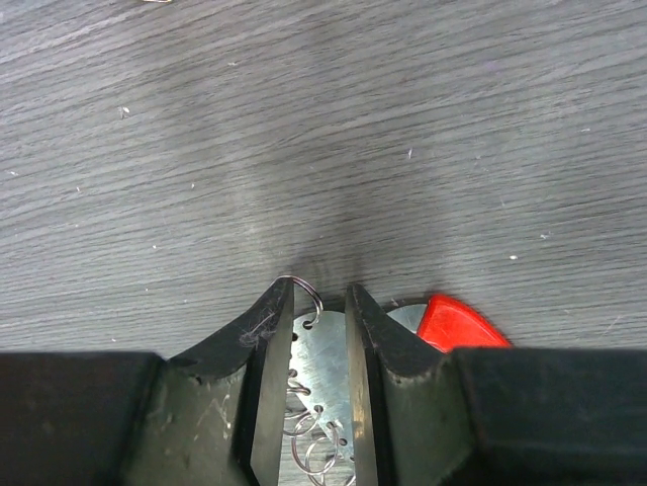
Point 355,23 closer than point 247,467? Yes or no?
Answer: No.
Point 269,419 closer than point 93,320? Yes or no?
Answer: Yes.
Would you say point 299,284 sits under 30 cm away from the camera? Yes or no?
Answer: Yes.
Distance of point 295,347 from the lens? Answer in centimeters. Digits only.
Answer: 16.3
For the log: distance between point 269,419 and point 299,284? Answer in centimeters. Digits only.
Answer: 6.6
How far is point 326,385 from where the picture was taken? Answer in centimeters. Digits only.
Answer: 16.8
